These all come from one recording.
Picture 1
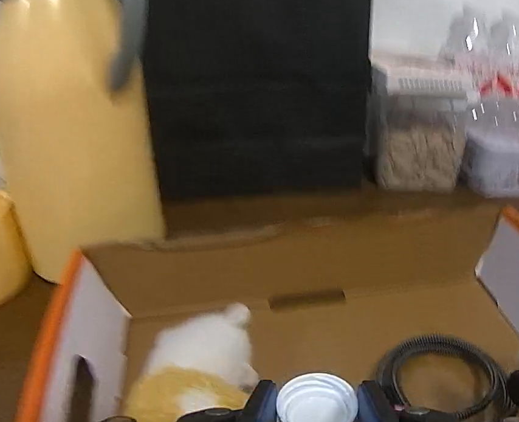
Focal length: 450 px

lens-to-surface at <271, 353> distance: 299 mm
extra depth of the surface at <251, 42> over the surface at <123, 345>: 143 mm
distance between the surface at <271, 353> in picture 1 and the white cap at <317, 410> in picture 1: 178 mm
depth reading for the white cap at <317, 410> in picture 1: 126 mm
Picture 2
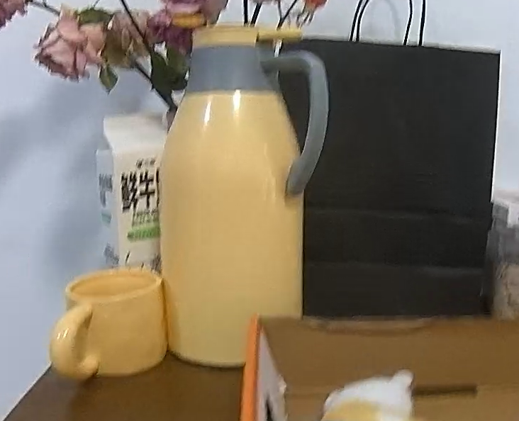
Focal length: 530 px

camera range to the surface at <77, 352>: 433 mm
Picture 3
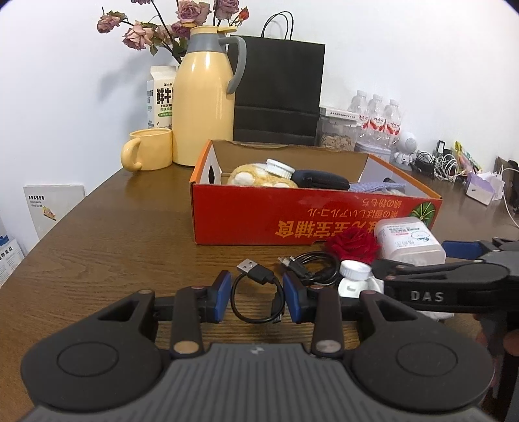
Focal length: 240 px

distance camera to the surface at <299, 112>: 591 mm
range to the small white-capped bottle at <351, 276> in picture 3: 204 mm
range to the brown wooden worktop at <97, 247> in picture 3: 235 mm
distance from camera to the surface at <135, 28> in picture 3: 360 mm
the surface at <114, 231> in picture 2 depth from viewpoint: 565 mm
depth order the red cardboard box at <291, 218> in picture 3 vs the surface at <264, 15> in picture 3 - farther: the surface at <264, 15> in picture 3
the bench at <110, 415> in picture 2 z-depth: 391 mm
